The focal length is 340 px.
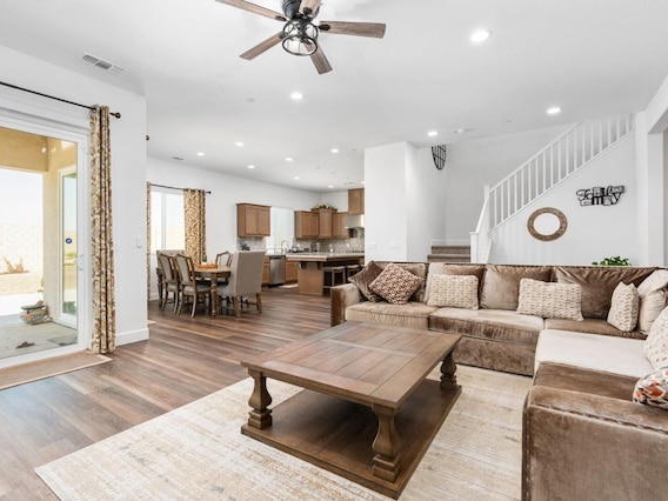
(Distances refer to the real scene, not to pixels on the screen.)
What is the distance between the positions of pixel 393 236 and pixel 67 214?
452 cm

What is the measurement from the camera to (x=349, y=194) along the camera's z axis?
10706 millimetres

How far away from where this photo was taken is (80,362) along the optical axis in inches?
127

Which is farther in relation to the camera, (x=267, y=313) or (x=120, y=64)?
(x=267, y=313)

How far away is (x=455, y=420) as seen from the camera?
218 cm

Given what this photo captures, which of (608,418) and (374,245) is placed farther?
(374,245)

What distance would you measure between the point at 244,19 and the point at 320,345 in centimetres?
254

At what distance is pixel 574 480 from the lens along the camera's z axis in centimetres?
112

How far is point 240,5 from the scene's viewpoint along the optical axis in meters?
2.19

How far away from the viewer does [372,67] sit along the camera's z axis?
3451 millimetres

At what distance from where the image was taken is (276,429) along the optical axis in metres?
1.98

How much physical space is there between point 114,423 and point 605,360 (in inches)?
117

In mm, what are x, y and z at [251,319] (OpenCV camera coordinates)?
(-1230, 1017, 5076)

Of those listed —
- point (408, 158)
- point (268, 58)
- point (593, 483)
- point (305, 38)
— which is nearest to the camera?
point (593, 483)

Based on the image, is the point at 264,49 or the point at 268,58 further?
the point at 268,58

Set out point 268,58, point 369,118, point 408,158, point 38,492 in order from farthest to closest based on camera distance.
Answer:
1. point 408,158
2. point 369,118
3. point 268,58
4. point 38,492

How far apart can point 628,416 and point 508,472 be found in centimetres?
83

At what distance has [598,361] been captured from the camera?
2.03 meters

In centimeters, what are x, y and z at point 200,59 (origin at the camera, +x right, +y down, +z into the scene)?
(-126, -180, 323)

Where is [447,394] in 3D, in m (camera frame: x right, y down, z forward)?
(0.79, 1.01, 2.44)

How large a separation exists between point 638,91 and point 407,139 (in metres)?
2.89

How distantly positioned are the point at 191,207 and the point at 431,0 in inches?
250

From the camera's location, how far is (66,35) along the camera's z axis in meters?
2.86
